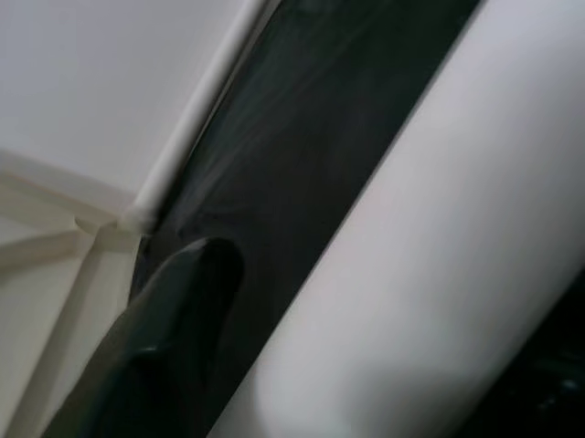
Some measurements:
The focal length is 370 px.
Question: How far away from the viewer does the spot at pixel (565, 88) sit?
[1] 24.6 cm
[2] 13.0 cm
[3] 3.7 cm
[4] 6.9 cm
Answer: 4

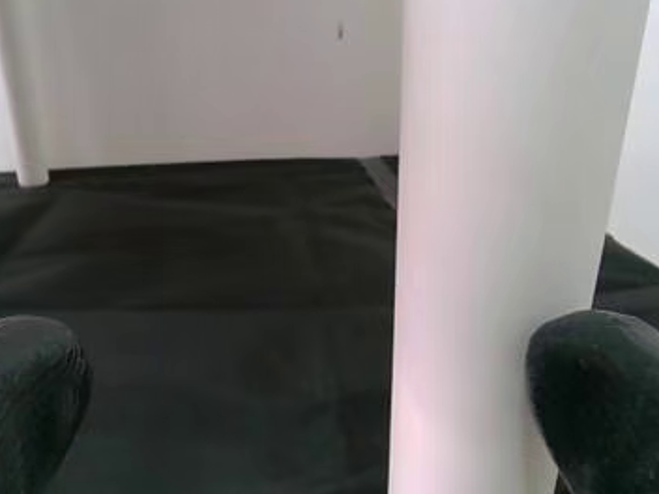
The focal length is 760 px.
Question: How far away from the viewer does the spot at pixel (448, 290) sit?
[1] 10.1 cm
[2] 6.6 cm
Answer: 1

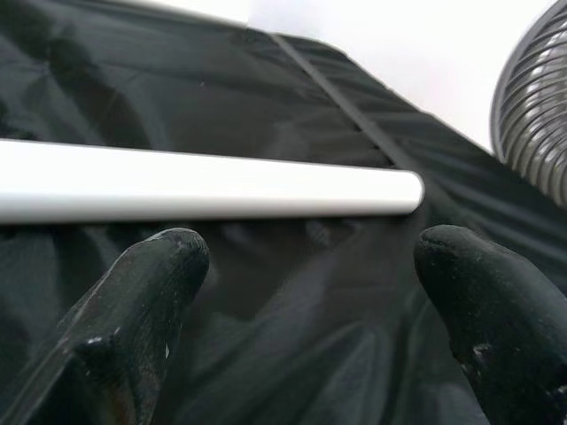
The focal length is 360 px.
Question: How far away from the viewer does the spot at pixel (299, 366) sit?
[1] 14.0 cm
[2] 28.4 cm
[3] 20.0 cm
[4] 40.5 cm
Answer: 1

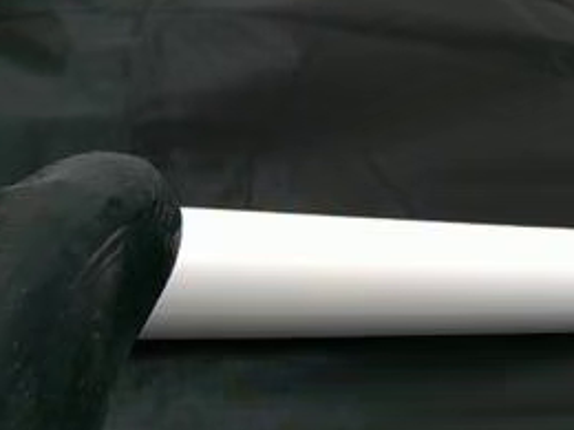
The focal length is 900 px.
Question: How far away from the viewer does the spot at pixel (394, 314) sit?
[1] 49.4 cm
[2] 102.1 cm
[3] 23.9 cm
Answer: 3

